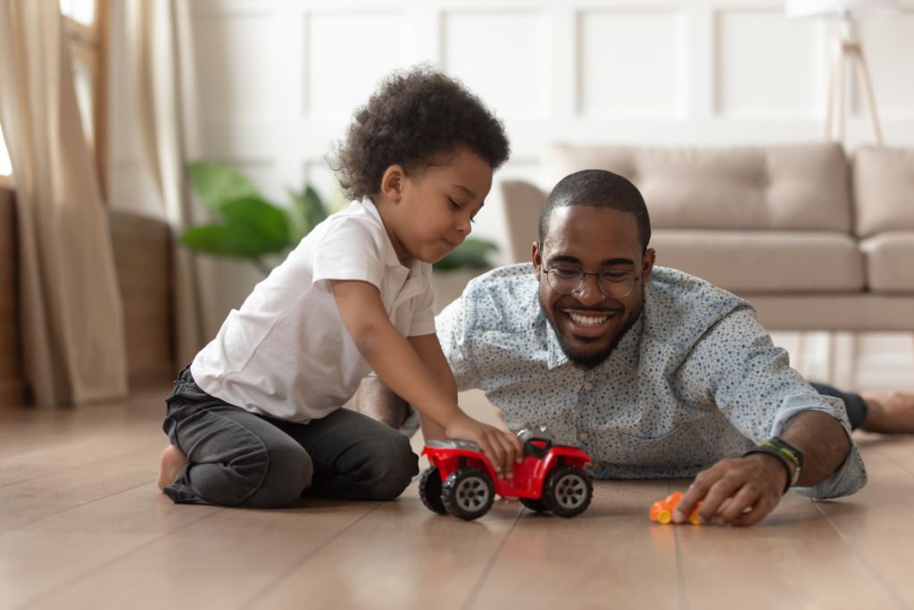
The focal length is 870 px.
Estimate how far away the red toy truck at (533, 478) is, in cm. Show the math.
Endpoints: (418, 487), (592, 482)
Real size ≈ 26.5 cm
Size in pixels = √((592 − 418)² + (487 − 482)²) = 174 px
Depth = focal length × real size ÷ size in pixels = 870 × 26.5 ÷ 174 = 132.5 cm
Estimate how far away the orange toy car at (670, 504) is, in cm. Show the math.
Endpoints: (650, 507), (698, 508)
Real size ≈ 7.1 cm
Size in pixels = √((698 − 650)² + (508 − 507)²) = 48 px
Depth = focal length × real size ÷ size in pixels = 870 × 7.1 ÷ 48 = 128.7 cm
